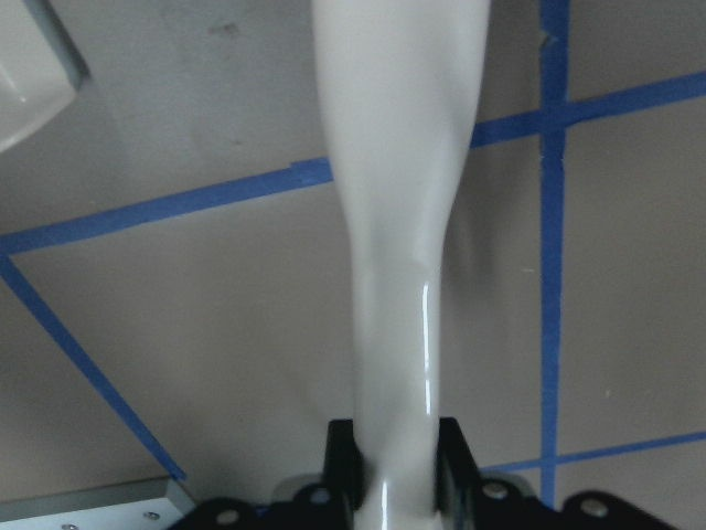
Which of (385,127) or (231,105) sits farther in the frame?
(231,105)

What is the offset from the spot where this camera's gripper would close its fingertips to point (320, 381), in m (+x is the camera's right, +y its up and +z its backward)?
(-0.032, -0.006, -0.120)

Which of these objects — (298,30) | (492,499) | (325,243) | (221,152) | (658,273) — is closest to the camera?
(492,499)

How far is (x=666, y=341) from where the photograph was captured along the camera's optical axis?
0.901 feet

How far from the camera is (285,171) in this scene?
202 millimetres

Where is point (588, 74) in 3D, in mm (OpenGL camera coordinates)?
(83, 68, -184)

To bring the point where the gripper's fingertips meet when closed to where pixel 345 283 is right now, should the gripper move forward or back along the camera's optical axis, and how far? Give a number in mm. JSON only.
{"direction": "forward", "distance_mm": 78}

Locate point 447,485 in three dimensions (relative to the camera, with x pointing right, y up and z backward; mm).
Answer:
(23, -58, -132)

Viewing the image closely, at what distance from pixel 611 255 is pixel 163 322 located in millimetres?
215

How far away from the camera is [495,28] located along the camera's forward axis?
173mm

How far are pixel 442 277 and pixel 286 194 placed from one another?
8.3 cm

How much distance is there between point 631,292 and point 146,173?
0.751 ft

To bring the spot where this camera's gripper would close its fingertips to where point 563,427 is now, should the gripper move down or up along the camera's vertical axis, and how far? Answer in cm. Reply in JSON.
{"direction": "down", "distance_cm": 4.4}

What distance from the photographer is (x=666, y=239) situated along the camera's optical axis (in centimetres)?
23.2

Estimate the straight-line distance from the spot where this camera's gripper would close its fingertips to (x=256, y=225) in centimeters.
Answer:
10.9

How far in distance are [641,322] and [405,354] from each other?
185mm

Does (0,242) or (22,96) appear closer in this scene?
(22,96)

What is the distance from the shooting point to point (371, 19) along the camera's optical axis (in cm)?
11.8

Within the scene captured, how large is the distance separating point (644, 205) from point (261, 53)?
17.0cm

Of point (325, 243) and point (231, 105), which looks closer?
point (231, 105)

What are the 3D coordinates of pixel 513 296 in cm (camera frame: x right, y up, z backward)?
(7.5, -1.7, -24.9)

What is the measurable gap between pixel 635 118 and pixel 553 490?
280mm

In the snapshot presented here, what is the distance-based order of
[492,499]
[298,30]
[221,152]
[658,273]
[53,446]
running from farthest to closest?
1. [53,446]
2. [658,273]
3. [221,152]
4. [298,30]
5. [492,499]

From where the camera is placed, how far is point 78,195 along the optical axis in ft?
0.667

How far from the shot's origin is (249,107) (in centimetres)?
18.5

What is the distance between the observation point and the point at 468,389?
0.951 ft

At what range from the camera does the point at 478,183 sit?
21.0 centimetres
